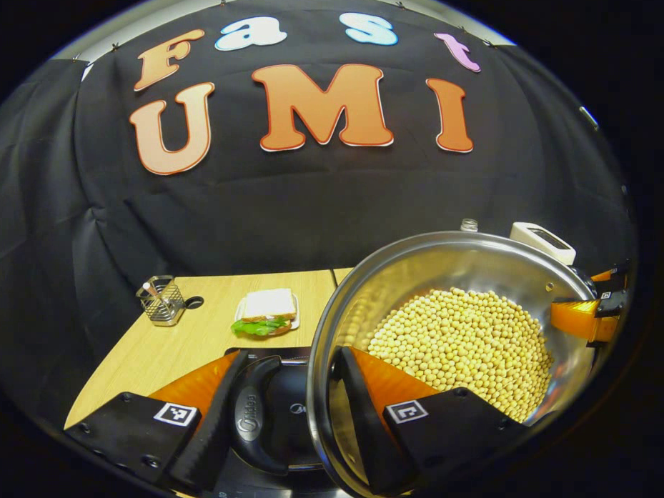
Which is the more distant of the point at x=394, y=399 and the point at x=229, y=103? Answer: the point at x=229, y=103
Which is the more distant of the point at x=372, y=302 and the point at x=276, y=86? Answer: the point at x=276, y=86
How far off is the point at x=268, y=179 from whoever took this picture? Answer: 55.2 centimeters
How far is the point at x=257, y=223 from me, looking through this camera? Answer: 60.5 centimeters
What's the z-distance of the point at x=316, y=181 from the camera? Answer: 57.1 centimeters
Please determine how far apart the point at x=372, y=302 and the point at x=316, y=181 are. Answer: 46.8 centimeters
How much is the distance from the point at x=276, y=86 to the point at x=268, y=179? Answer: 29.8 centimeters
